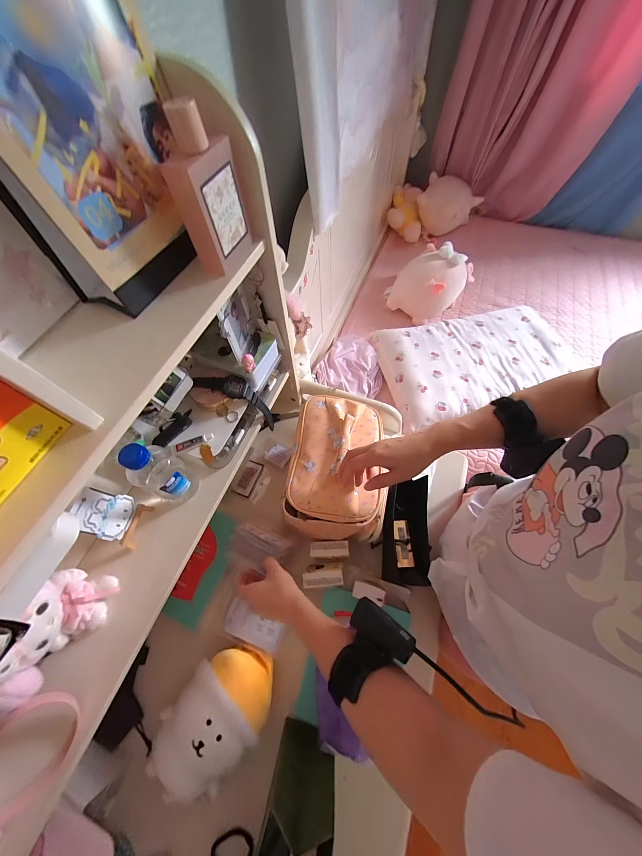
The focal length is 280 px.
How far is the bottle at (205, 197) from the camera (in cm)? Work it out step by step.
Opposite edges: (181, 97), (222, 276)
Actual size ≈ 18.5 cm
Apparent size = √((222 - 181)² + (276 - 97)²) = 184 px
Depth = focal length × actual size / apparent size = 280 × 18.5 / 184 = 28.2 cm
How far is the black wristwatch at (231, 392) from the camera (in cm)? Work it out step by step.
Opposite edges: (192, 379), (274, 424)
Actual size ≈ 16.8 cm
Apparent size = √((274 - 192)² + (424 - 379)²) = 94 px
Depth = focal length × actual size / apparent size = 280 × 16.8 / 94 = 50.0 cm
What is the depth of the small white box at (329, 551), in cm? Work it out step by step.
Opposite edges: (309, 551), (349, 549)
Actual size ≈ 7.4 cm
Apparent size = √((349 - 309)² + (551 - 549)²) = 40 px
Depth = focal length × actual size / apparent size = 280 × 7.4 / 40 = 51.8 cm
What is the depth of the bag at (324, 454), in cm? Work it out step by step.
Opposite edges: (333, 396), (333, 539)
Actual size ≈ 26.2 cm
Apparent size = 539 - 396 = 143 px
Depth = focal length × actual size / apparent size = 280 × 26.2 / 143 = 51.3 cm
